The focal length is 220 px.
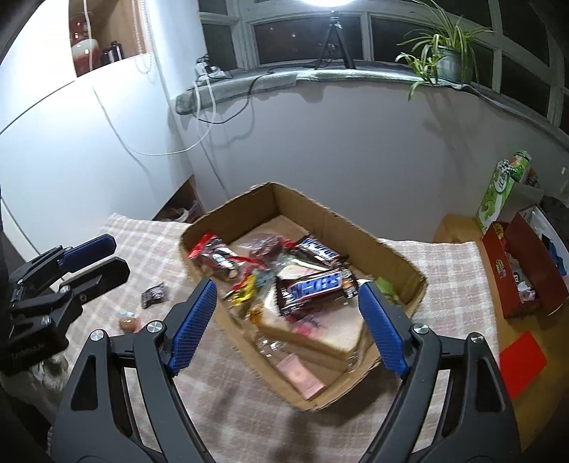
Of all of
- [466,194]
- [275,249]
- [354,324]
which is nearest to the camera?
[354,324]

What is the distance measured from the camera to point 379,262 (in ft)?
0.743

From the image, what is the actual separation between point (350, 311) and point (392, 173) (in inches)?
21.26

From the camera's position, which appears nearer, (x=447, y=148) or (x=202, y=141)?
(x=447, y=148)

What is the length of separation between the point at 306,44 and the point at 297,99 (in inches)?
32.55

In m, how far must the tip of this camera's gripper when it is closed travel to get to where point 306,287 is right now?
0.065

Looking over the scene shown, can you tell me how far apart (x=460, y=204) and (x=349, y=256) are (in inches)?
24.62

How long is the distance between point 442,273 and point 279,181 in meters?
0.587

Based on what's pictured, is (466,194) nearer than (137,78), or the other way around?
(137,78)

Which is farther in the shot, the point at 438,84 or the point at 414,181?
the point at 414,181

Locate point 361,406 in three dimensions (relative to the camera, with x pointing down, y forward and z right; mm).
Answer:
(175, 148, 73)

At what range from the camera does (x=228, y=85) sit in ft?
1.742

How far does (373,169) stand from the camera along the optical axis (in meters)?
0.608

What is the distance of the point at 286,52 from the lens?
101.4 cm

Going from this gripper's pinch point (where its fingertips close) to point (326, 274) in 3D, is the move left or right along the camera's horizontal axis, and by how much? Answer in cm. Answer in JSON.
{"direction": "right", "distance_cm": 3.7}

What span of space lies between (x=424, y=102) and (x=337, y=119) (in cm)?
25.3

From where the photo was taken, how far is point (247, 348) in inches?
6.91

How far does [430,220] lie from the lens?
0.664 metres

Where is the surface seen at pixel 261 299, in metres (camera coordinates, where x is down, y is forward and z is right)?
(0.074, 0.210, -0.024)

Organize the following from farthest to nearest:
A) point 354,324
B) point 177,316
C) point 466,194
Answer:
point 466,194 → point 354,324 → point 177,316

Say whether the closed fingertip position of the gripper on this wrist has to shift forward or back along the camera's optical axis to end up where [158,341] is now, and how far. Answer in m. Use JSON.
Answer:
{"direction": "back", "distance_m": 0.066}

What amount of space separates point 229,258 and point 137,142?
21.79 inches

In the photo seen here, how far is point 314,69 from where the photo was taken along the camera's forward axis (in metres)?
0.498

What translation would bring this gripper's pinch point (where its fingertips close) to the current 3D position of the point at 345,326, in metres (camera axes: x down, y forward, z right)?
(0.056, 0.051, 0.054)

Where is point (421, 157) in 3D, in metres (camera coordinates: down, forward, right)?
(-0.197, 0.532, 0.399)

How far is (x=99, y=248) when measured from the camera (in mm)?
131

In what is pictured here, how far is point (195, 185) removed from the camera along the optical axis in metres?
0.851
